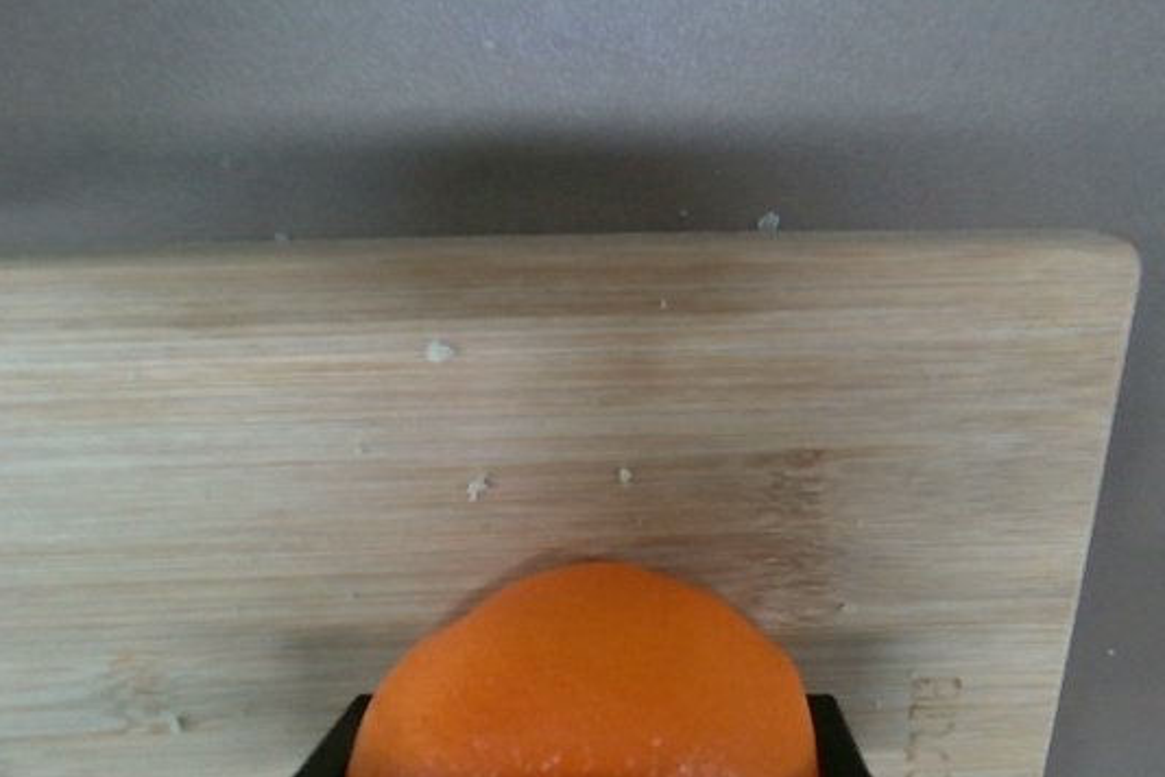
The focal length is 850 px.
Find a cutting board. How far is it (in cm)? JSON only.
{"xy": [236, 468], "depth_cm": 14.1}
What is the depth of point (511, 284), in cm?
13.3
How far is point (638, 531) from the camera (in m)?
0.149
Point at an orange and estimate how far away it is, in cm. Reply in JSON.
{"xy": [590, 751], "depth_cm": 11.2}
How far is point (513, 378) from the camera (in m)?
0.138
